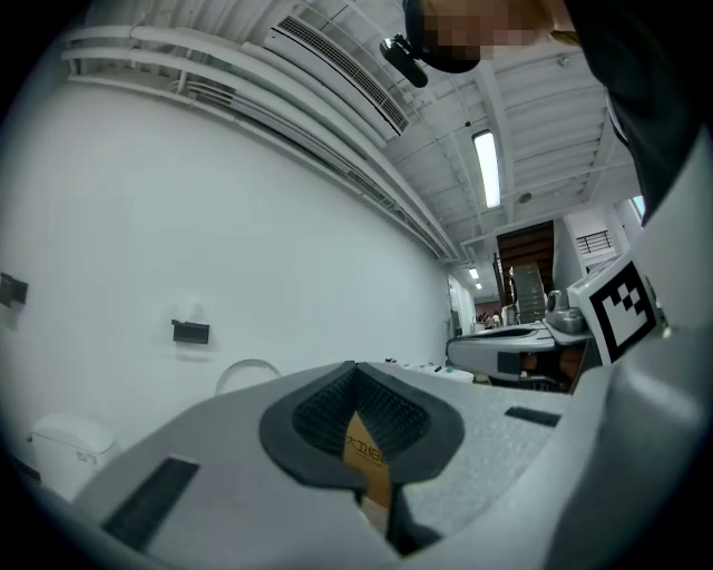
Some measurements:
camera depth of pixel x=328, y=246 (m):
1.35
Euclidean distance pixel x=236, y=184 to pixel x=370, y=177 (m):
1.21
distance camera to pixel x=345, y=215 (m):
1.60
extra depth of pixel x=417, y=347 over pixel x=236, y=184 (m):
1.20
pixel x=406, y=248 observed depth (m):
2.45
